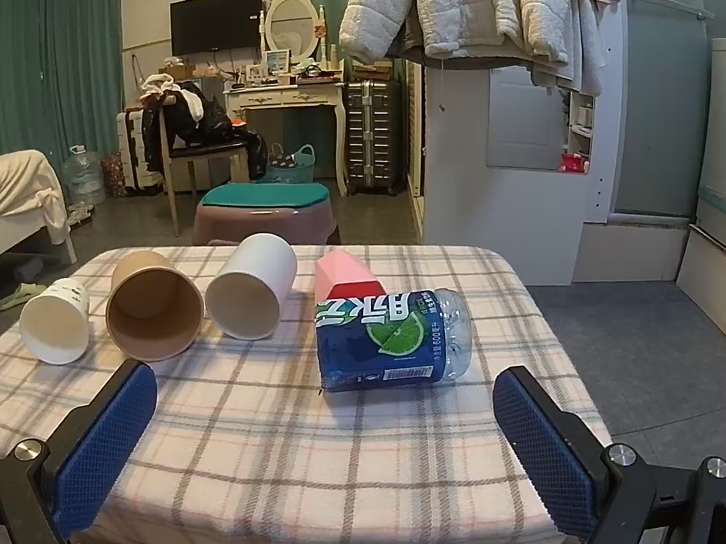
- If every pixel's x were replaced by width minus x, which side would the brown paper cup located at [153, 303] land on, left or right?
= right
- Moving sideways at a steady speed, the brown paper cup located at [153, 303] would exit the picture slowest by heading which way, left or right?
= right
